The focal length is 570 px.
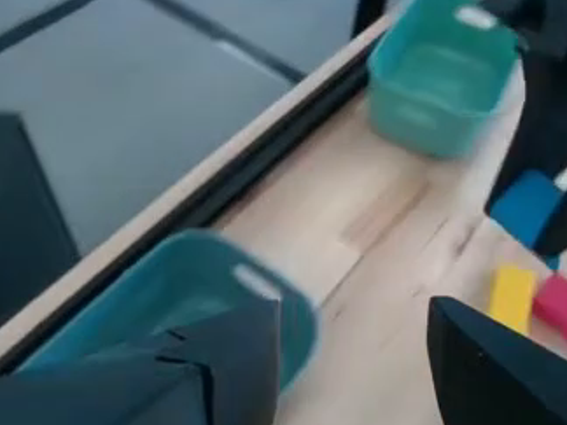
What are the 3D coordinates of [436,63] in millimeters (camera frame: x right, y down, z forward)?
(141, -136, 520)

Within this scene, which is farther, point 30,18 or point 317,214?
point 30,18

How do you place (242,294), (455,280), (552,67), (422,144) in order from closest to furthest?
(552,67) < (242,294) < (455,280) < (422,144)

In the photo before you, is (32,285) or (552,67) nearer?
(552,67)

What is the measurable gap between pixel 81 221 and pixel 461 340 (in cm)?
142.4

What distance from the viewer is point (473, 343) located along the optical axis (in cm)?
8.2

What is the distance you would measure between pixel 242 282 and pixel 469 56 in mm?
326

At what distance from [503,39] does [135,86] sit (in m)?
1.394

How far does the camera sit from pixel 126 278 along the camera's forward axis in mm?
304

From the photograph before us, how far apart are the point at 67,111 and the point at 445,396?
1.702 m

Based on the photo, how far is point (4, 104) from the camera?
1.640m

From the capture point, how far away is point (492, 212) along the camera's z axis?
9.80 inches

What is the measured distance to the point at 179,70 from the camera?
1.773 m

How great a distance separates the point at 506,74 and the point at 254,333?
46.9 cm

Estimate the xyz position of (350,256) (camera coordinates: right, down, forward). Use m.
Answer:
(0.047, 0.030, 0.391)

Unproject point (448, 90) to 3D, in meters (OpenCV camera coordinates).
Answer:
(0.147, -0.109, 0.503)

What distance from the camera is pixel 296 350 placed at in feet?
1.018

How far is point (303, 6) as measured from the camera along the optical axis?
2.026 meters

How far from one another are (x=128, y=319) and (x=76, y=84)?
1.548 meters

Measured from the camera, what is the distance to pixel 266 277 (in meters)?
0.320

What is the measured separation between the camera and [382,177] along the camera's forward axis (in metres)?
0.436

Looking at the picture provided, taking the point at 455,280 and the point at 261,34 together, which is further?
the point at 261,34

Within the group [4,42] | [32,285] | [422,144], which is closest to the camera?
[422,144]
